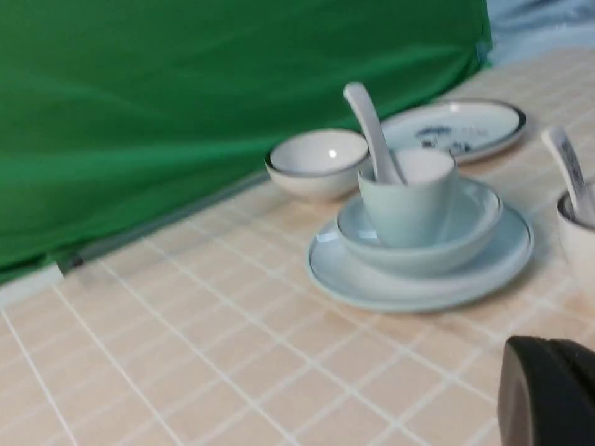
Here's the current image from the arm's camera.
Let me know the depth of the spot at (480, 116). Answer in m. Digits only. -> 0.692
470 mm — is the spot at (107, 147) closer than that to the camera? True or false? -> false
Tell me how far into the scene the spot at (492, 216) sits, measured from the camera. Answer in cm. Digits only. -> 40.6
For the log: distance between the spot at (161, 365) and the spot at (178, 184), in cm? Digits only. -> 29.1
